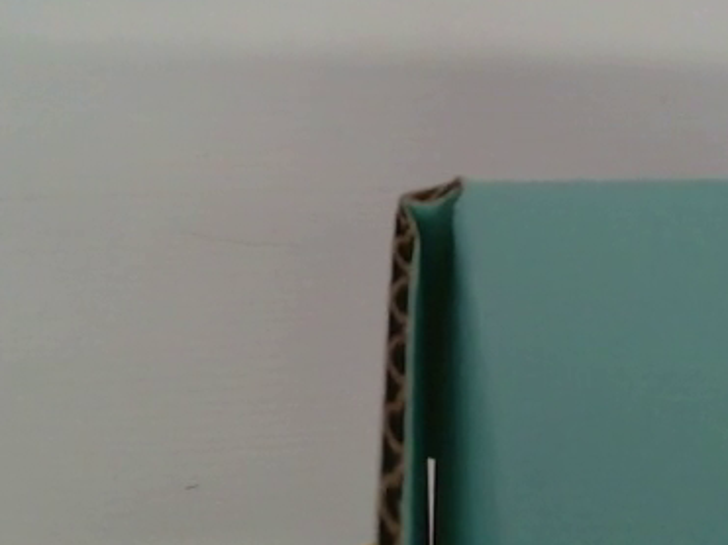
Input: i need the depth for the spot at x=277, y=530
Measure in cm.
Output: About 20 cm.
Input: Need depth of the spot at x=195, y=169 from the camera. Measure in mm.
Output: About 245 mm.
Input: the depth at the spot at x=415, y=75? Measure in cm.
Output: About 27 cm.
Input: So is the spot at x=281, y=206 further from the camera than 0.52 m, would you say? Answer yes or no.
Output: No.
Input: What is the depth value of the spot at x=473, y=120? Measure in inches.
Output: About 11 in.
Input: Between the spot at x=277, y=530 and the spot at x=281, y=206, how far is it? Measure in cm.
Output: About 10 cm.
